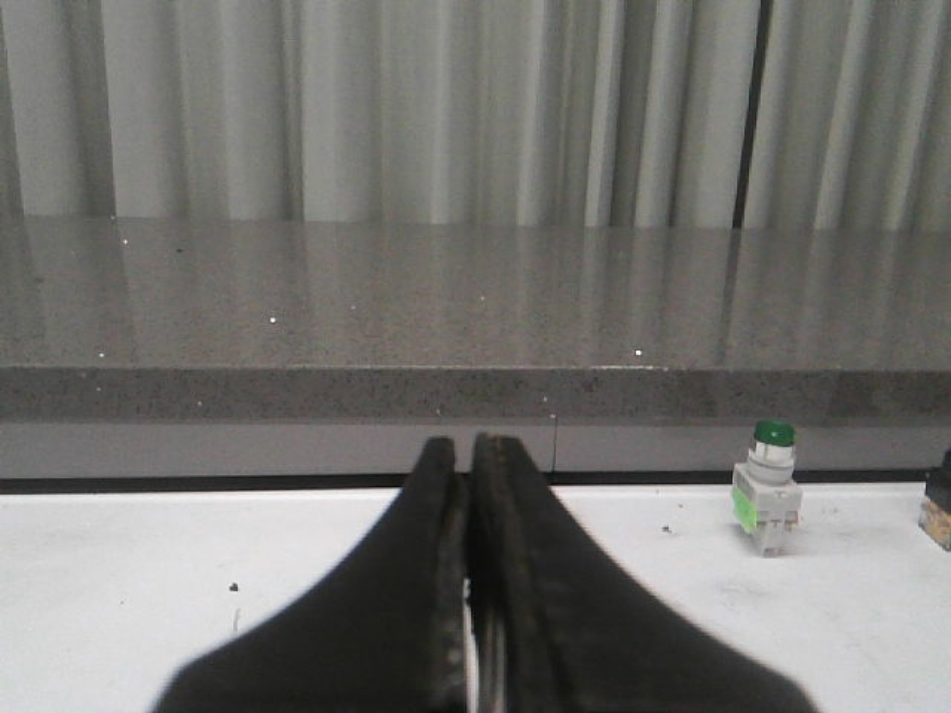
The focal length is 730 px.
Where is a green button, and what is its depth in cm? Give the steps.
Position in the image: (768, 507)
Edge pixels: (766, 421), (766, 554)
Span in the image = 554 - 421 = 133 px
Real span ≈ 8.5 cm
Distance from the camera = focal length · real span / span in the image = 730 · 8.5 / 133 = 46.7 cm
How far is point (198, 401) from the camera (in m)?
0.508
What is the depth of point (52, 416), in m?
0.506
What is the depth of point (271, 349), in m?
0.539
